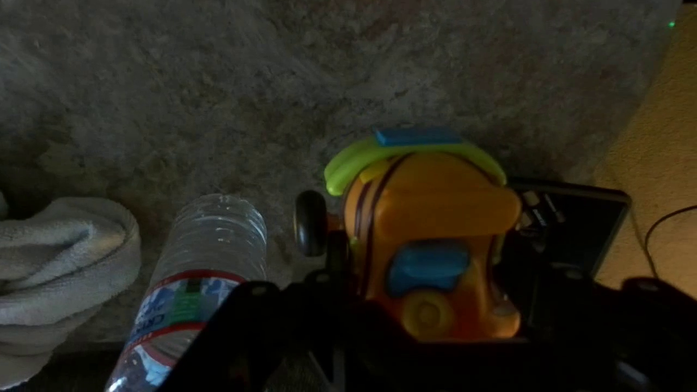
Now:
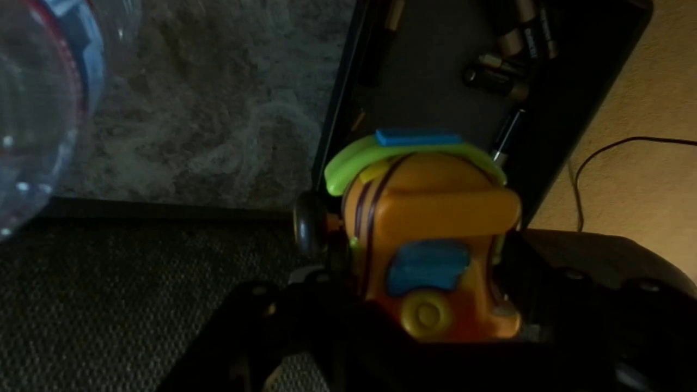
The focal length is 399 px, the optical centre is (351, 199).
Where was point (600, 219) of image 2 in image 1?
[681, 281]
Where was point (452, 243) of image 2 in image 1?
moved
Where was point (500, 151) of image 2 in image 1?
hidden
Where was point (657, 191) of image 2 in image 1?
out of view
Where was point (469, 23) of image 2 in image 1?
hidden
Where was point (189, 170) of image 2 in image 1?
hidden
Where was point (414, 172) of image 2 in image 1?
moved
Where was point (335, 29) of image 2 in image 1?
hidden
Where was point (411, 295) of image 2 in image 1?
moved
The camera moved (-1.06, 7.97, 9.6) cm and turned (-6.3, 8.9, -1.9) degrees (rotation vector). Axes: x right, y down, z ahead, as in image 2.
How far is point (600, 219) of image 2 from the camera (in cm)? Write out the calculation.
Same point in image 1: (681, 281)
Lens distortion: small
With the camera's turn undone = (681, 281) rotated by (6.3, -8.9, 1.9) degrees = (582, 239)
Disparity in y = 239 − 219 = 20 px
Pixels from centre = 239 − 199 = 40 px
Depth = (focal length × move down − pixels from centre × move ahead) ÷ disparity = (399 × 7.97 − 40 × 9.6) ÷ 20 = (3180.03 − 384) ÷ 20 = 2796.03 ÷ 20 = 139.8 cm
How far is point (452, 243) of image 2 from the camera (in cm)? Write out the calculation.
Same point in image 1: it moved, so can't triangulate
Depth by eye ≈ 14.7 cm
